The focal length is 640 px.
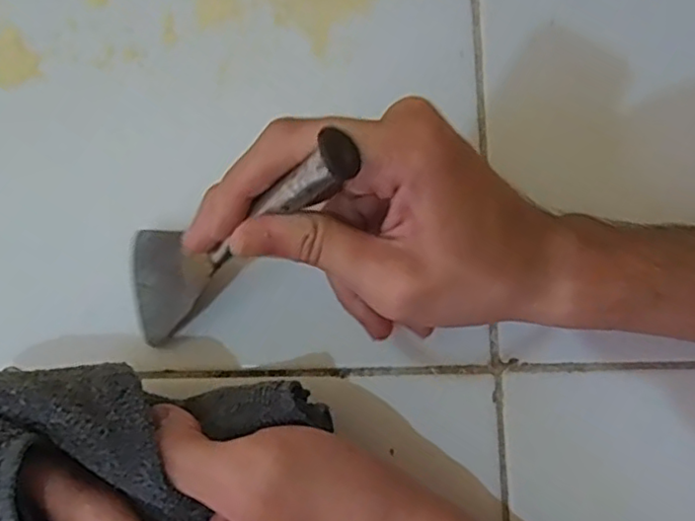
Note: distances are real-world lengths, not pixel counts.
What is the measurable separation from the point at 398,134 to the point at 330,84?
0.390 ft

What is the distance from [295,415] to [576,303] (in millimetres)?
113

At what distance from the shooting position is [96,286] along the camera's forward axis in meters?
0.300

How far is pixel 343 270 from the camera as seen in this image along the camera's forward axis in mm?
229

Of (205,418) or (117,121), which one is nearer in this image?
(205,418)

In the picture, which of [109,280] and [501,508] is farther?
[109,280]

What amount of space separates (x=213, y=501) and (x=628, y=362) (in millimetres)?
191

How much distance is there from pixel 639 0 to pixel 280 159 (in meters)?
0.226

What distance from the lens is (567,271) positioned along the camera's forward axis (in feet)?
0.773

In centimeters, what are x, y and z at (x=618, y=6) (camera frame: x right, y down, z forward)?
(14.0, -13.2, 32.4)

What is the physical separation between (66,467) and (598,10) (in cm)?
31.6

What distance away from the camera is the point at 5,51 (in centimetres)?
32.6

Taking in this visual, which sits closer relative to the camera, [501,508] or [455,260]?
[455,260]

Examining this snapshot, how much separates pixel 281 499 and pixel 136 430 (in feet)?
0.168

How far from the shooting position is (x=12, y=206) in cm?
30.9

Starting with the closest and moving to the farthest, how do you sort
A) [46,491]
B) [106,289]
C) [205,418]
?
1. [46,491]
2. [205,418]
3. [106,289]

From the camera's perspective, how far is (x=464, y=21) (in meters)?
0.323

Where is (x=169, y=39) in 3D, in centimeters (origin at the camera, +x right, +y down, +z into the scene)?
(-8.9, -11.1, 32.5)

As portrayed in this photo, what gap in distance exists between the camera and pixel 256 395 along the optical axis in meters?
0.229

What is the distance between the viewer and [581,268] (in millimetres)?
236

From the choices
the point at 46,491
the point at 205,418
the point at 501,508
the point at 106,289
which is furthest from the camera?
the point at 106,289

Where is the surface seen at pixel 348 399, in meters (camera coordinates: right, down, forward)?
(0.001, 0.062, 0.284)

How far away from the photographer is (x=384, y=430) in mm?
281
